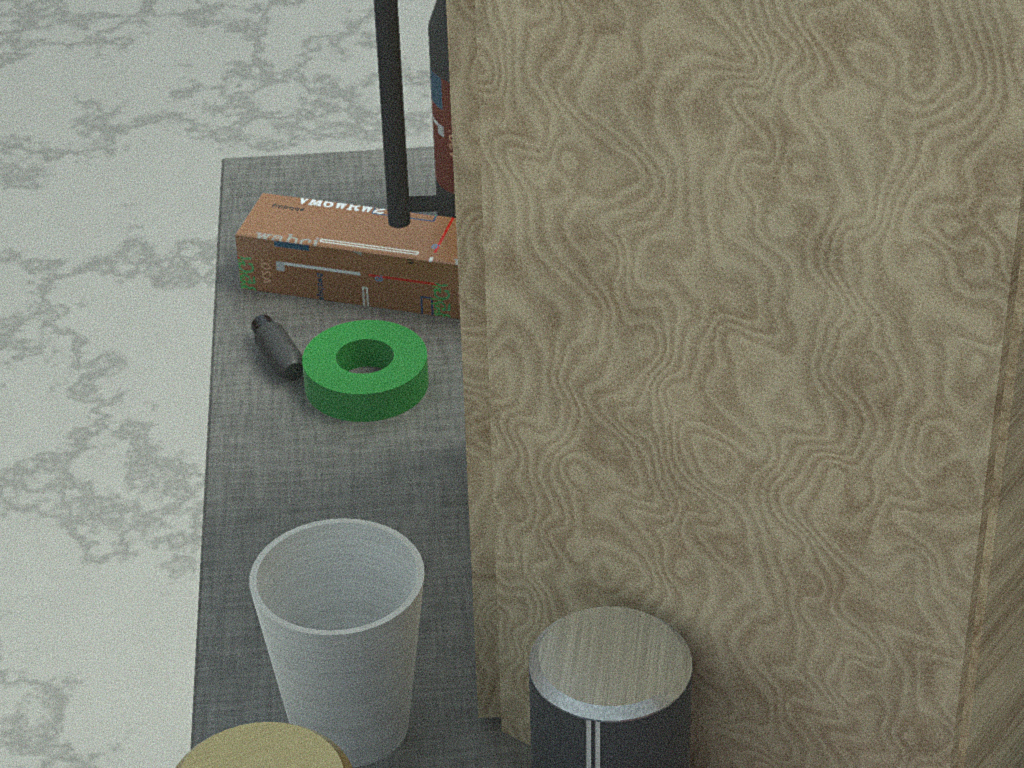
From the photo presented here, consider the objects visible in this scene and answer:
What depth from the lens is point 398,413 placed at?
128.6cm

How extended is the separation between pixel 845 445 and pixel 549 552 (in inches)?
7.10

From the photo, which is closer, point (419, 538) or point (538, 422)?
point (538, 422)

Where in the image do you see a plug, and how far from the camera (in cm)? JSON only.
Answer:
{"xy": [277, 348], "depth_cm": 131.0}

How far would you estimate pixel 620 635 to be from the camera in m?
0.967

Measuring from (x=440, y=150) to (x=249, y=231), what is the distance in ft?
0.394

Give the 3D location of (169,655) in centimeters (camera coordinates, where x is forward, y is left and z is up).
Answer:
(233.8, 33.6, -26.7)

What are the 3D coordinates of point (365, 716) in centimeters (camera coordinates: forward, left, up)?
(105.6, 6.5, -14.8)

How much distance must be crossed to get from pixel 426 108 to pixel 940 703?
2.328 metres

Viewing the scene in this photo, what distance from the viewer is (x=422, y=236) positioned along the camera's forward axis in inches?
53.39

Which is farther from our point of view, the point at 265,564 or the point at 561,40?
the point at 265,564

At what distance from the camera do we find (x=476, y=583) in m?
1.049

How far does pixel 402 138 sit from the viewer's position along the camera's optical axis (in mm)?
1117

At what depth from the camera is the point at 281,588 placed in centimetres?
107.3

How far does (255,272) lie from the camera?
137.6 centimetres

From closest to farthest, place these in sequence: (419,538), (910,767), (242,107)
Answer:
(910,767) → (419,538) → (242,107)

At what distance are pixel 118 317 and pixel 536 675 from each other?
6.284ft

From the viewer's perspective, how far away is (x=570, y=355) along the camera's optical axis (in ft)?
3.071
